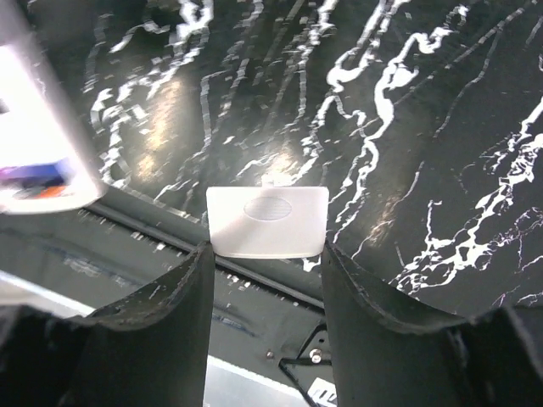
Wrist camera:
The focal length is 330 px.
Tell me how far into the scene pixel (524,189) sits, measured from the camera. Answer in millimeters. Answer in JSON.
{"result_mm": 296}

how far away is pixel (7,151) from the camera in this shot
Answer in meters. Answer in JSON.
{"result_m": 0.142}

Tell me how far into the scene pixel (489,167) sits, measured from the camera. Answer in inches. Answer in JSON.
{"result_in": 11.4}

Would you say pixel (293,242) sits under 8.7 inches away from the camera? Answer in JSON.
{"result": true}

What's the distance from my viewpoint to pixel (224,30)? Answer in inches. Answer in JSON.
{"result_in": 10.4}

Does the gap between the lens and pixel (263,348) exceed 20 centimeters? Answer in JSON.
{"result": true}

